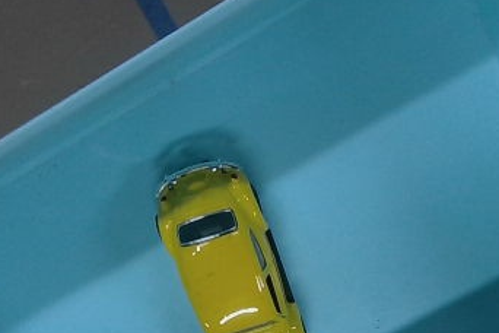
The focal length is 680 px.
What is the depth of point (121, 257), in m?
0.320
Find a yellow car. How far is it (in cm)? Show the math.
Pixel: (213, 227)
Endpoints: (187, 291), (278, 256)
Apparent size = √((278 − 187)² + (291 − 256)²) = 97 px
True size ≈ 4.2 cm
Distance = focal length × true size / apparent size = 680 × 4.2 / 97 = 29.4 cm
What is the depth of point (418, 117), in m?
0.300
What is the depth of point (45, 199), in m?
0.310
